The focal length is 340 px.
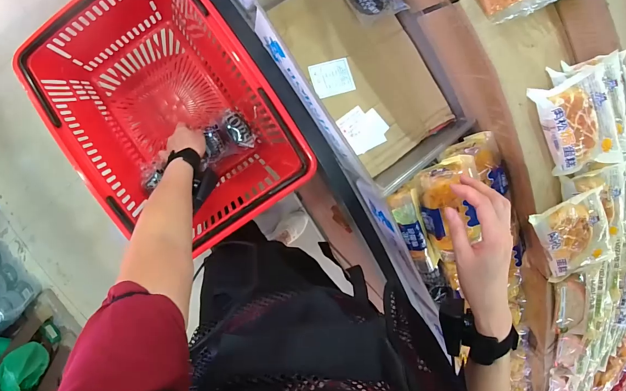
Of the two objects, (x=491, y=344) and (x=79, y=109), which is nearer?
(x=491, y=344)

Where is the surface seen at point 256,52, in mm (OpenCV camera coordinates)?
(-80, -218, 476)

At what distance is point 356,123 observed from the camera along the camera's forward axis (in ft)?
1.598

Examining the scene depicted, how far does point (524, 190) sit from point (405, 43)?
283 millimetres

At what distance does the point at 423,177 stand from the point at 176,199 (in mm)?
320

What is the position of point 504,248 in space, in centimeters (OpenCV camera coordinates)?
(18.9, 4.9, 28.9)

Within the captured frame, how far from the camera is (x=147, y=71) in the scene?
656mm

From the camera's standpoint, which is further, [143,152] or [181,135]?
[143,152]

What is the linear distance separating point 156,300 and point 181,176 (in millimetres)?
236

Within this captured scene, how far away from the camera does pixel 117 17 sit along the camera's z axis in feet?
1.599

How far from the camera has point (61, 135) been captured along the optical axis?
414mm

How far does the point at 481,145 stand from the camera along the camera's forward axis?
44.0 centimetres

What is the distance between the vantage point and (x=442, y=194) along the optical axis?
1.380ft

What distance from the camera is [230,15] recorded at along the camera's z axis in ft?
1.500

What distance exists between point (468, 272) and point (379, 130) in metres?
0.259

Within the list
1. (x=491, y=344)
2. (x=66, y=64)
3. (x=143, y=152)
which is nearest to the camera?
(x=491, y=344)

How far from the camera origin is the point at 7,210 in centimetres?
99.8

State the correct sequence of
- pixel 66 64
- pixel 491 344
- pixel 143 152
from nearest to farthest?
1. pixel 491 344
2. pixel 66 64
3. pixel 143 152

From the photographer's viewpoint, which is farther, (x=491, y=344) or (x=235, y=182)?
(x=235, y=182)

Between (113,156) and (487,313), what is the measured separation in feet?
2.068

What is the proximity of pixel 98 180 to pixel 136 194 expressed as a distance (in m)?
0.103

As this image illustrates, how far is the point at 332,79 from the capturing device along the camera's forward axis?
47.7 cm

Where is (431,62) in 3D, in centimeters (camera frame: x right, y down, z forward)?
(19.2, -20.7, 47.8)
